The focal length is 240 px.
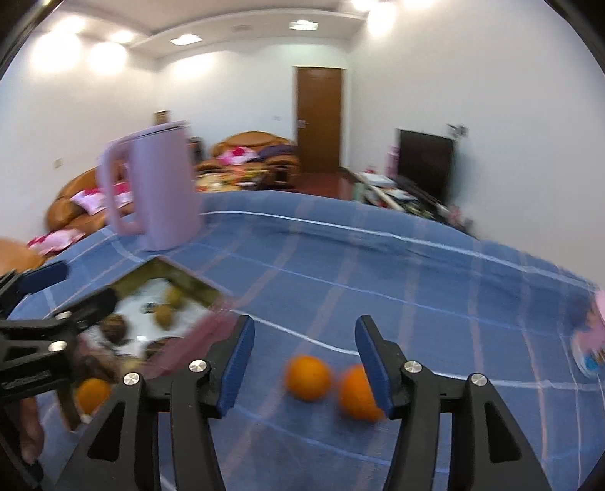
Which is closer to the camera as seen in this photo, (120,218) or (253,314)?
(253,314)

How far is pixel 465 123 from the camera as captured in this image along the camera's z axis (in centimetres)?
111.7

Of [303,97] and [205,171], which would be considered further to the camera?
[303,97]

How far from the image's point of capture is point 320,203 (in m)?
0.37

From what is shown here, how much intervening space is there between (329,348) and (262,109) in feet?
14.07

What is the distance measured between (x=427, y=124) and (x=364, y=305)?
194.7 centimetres

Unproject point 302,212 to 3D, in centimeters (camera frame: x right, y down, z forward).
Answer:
(0.0, -5.1, 36.6)

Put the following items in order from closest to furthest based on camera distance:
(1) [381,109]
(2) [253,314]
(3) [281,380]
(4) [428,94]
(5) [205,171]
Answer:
(3) [281,380]
(2) [253,314]
(4) [428,94]
(1) [381,109]
(5) [205,171]

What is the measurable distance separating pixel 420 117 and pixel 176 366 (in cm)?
223.3

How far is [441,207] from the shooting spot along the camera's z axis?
1.26 m

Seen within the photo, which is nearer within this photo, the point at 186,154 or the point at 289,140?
the point at 186,154

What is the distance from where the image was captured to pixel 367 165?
3131 mm

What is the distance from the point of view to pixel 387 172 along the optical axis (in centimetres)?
221.0

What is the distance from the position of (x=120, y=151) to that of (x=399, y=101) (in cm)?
249.1

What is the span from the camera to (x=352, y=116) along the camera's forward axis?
3.58 metres

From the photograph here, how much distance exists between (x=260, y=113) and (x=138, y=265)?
4.18m

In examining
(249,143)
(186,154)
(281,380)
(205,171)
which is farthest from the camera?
(249,143)

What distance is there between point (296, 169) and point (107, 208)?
3091 millimetres

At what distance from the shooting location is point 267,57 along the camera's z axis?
3.17 m

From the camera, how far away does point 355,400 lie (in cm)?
13.5

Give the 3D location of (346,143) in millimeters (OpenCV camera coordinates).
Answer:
(811, -1900, 4060)

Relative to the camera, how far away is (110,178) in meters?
0.25

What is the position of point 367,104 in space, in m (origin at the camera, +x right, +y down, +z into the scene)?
(0.903, -2.007, 2.816)
